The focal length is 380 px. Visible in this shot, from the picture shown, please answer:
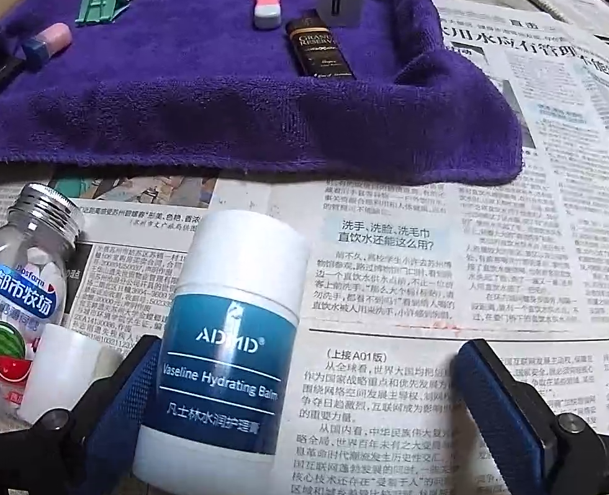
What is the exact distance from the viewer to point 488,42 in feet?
0.692

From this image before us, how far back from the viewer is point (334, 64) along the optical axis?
0.548ft

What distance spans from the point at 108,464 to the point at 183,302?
44 mm

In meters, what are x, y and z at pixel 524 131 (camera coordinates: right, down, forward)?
(0.113, -0.059, 0.167)

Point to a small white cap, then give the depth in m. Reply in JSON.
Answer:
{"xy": [64, 372], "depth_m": 0.088}

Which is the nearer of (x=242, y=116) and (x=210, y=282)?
(x=210, y=282)

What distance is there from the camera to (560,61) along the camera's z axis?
201 mm

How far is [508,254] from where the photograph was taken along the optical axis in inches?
5.24

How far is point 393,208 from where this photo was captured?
0.469ft

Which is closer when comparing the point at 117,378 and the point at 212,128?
the point at 117,378

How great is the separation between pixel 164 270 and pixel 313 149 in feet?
0.231

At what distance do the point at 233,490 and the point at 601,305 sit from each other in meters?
0.148

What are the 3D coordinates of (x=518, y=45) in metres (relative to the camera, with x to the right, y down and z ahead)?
(0.150, -0.142, 0.211)

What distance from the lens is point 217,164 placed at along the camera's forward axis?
0.480ft

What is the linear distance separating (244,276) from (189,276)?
0.015 metres

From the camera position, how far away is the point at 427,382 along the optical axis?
0.365 feet

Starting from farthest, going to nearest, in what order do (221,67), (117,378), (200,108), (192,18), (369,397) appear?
1. (192,18)
2. (221,67)
3. (200,108)
4. (369,397)
5. (117,378)

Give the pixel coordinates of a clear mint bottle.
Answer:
(9, 304)

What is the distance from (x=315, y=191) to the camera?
0.147 meters
